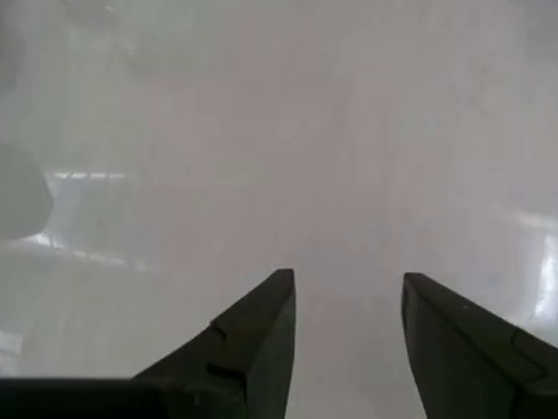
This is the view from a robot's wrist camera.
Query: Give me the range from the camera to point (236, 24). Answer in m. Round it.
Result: Point (236, 24) lies at roughly 0.25 m from the camera.
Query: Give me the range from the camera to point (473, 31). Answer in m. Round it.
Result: Point (473, 31) lies at roughly 0.21 m from the camera.
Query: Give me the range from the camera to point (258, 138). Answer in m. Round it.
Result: Point (258, 138) lies at roughly 0.23 m from the camera.
